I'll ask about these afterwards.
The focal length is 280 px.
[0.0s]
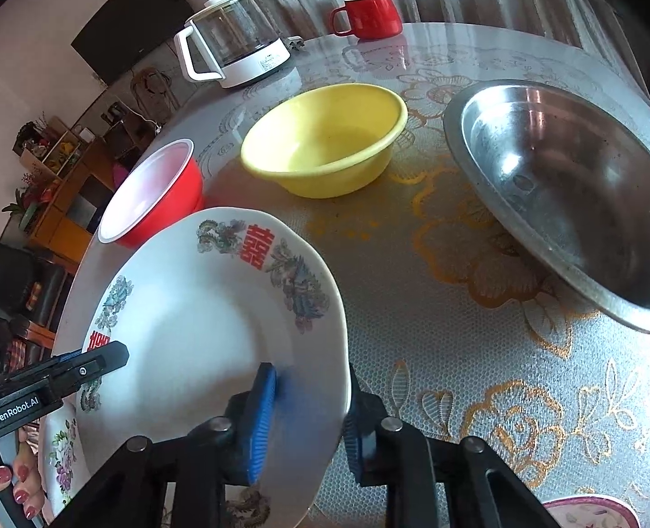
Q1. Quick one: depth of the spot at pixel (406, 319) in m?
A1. About 0.130 m.

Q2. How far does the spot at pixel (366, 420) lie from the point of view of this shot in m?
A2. About 0.076 m.

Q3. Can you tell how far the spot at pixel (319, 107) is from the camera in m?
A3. About 0.202 m.

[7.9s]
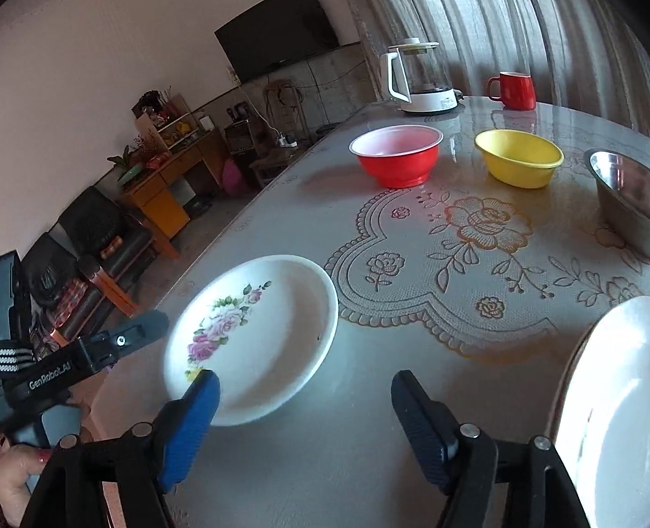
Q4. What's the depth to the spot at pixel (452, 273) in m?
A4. About 0.206 m.

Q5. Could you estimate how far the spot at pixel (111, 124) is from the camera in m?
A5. About 1.964 m.

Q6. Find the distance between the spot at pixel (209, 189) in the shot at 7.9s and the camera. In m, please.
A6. About 2.857 m.

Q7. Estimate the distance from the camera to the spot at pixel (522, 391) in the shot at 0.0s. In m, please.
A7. About 0.094 m.

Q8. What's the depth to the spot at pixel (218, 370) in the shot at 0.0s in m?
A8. About 0.137 m.

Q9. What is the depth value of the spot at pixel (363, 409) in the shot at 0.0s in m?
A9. About 0.081 m.

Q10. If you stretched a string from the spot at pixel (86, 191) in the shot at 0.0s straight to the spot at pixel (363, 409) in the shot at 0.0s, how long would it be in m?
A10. About 3.223 m.

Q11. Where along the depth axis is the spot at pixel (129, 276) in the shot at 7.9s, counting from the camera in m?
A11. About 2.095 m.

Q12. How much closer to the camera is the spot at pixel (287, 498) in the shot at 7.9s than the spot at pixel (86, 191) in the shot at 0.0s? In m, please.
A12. 1.903 m.

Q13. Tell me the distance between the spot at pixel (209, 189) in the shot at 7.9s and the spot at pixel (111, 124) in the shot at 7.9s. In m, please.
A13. About 1.385 m.

